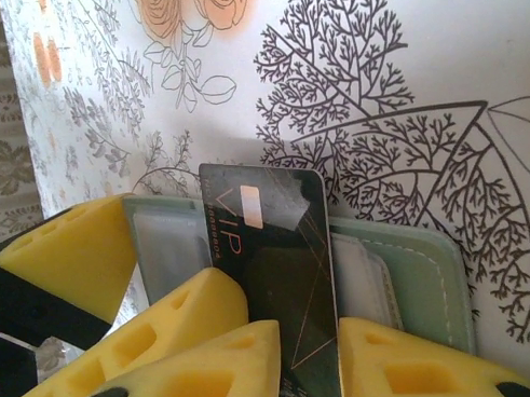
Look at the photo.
**Euclidean distance, fingertips → the credit card? Use cm.**
3.1

